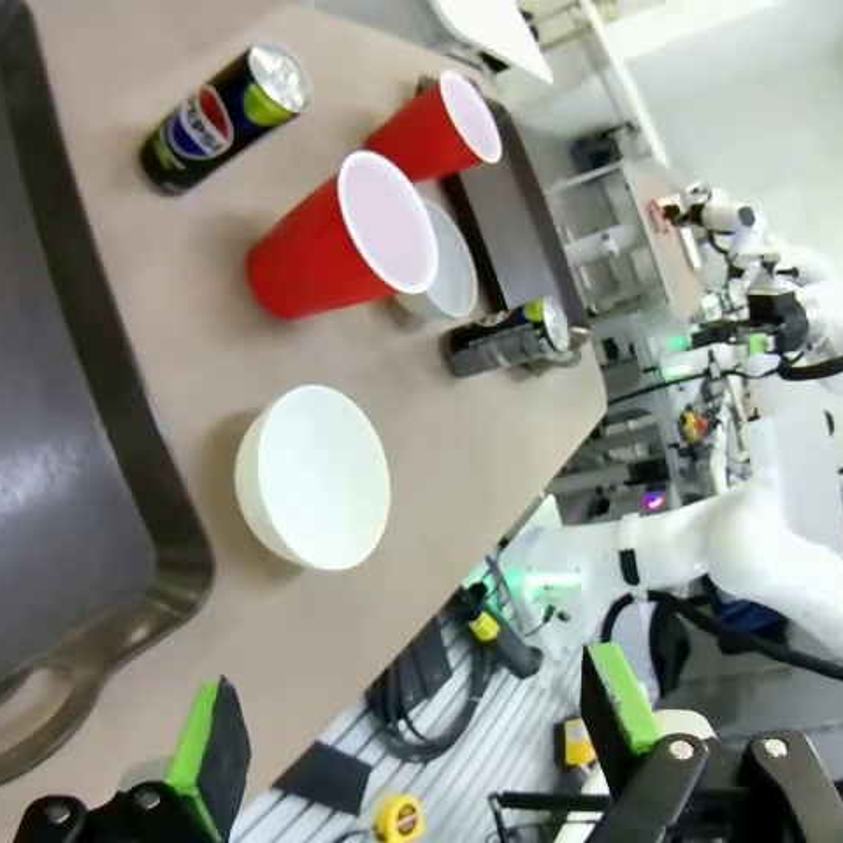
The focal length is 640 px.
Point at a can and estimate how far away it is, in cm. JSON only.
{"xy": [262, 92], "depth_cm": 30.5}
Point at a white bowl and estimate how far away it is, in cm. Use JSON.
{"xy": [311, 469], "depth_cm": 37.4}
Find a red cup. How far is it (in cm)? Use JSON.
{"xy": [355, 244], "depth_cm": 35.4}
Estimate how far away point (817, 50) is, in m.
2.854
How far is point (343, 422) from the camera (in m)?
0.400
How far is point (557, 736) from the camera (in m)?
0.938
